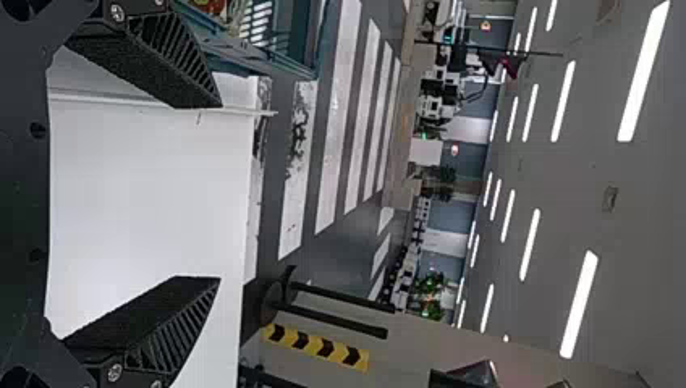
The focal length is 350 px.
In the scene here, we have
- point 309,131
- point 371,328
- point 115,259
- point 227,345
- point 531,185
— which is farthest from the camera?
point 531,185

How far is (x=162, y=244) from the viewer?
0.443m

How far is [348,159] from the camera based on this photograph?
397.2 centimetres

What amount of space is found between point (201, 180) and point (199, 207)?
0.040 m

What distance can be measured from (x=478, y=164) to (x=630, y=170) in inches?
384.40

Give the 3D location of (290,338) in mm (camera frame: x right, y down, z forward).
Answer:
(-379, 1053, 2511)

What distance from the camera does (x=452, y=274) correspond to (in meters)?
13.235

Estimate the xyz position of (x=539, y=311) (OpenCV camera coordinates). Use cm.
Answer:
(275.1, 167.0, 488.0)

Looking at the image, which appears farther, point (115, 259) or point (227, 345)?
point (227, 345)

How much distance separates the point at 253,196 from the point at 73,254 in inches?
70.89

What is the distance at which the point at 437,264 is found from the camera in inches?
527.10

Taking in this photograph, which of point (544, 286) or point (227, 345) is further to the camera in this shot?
point (544, 286)

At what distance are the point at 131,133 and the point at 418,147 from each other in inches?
335.93

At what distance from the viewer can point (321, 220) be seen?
342.7cm

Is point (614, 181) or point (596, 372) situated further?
point (614, 181)

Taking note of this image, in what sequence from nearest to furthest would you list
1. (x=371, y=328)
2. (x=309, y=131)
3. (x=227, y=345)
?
(x=227, y=345) < (x=371, y=328) < (x=309, y=131)

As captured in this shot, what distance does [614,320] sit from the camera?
3007 millimetres

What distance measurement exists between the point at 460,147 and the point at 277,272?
11.418 m

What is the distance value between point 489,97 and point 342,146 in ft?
34.114

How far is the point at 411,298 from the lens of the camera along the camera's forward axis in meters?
10.136

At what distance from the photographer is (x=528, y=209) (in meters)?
6.547

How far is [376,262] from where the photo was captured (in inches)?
289.53

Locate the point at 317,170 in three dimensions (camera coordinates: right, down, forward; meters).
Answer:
(-0.222, -0.192, 3.087)
